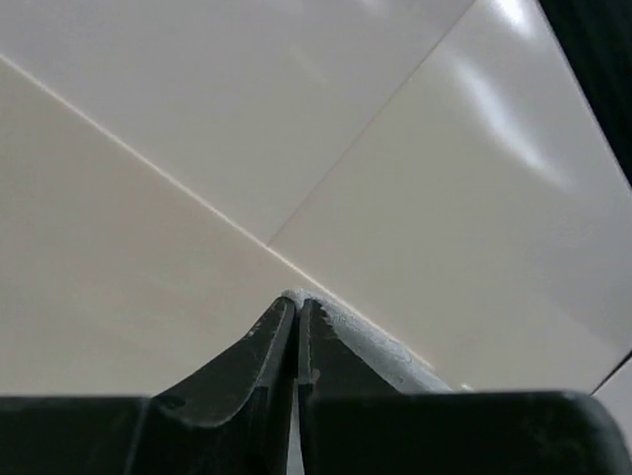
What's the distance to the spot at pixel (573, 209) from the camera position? 1112mm.
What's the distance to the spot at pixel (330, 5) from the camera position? 739mm.
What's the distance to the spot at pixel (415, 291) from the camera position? 1010mm.
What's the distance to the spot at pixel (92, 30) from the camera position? 624mm.
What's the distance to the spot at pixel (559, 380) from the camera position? 1329mm.
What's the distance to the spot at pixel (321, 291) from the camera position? 911mm.
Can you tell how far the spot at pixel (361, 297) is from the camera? 960mm.
